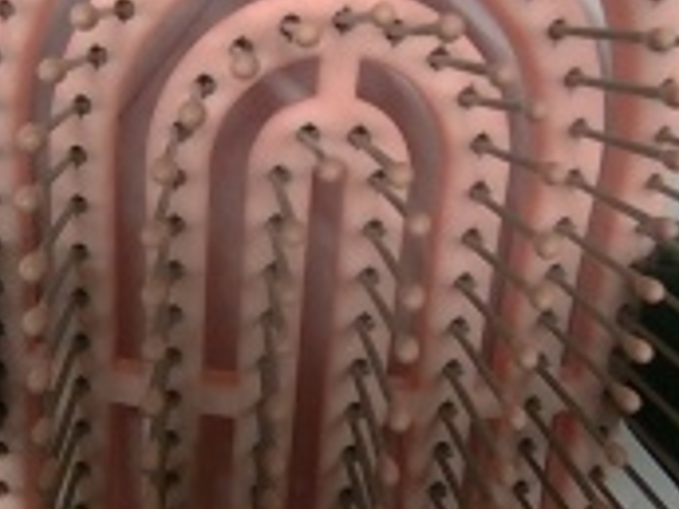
Please determine how far apart the pink hairbrush at pixel (345, 167) and the spot at pixel (41, 155) are. Answer in a sentence.

The direct distance between the pink hairbrush at pixel (345, 167) and the spot at pixel (41, 155) works out to 2.7 cm.

Please determine how far apart the spot at pixel (649, 179) and the spot at pixel (286, 155) are. Answer in a sentence.

The direct distance between the spot at pixel (649, 179) and the spot at pixel (286, 155) works out to 3.2 cm.

Please determine how far apart the spot at pixel (617, 171) and the spot at pixel (602, 65) are. Answer in a sentence.

The direct distance between the spot at pixel (617, 171) and the spot at pixel (602, 65) works out to 1.0 cm.

Please determine how far apart the spot at pixel (1, 250) and the spot at pixel (661, 49) are. Answer in a sentence.

The direct distance between the spot at pixel (1, 250) and the spot at pixel (661, 49) works out to 6.0 cm.

Tell me how far into the scene the spot at pixel (286, 155) sits, measured from the camera. Answer in a sentence.

By my estimate, the spot at pixel (286, 155) is 7.5 cm from the camera.

Under 10 cm from the camera, the pink hairbrush at pixel (345, 167)? Yes or no?

yes

Need depth of the spot at pixel (649, 179) from the camera. Answer in a sentence.

From the lens, the spot at pixel (649, 179) is about 8.0 cm away.

